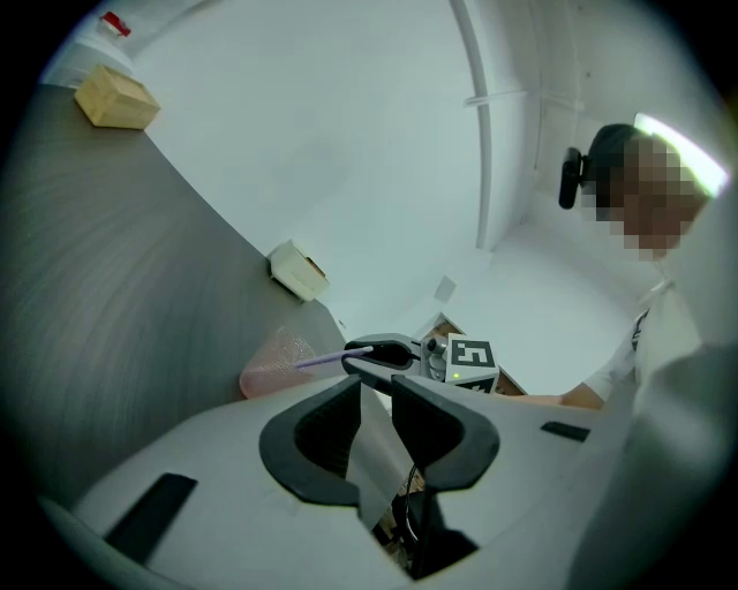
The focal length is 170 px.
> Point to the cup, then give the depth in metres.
(275,364), 0.21 m
